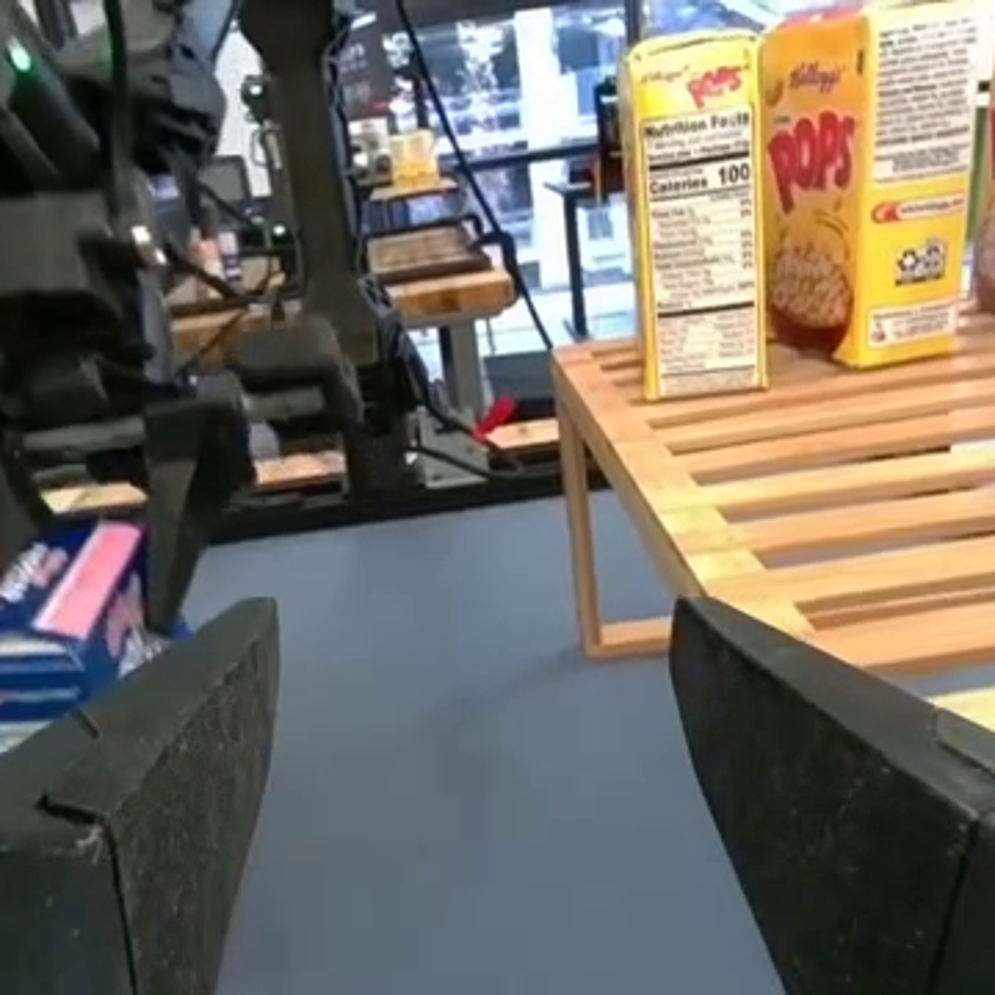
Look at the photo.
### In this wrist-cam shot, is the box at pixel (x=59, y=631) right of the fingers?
nope

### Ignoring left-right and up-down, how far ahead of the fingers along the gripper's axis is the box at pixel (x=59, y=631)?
~12.4 cm

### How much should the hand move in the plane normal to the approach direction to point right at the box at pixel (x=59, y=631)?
10.8 cm left / 6.8 cm down

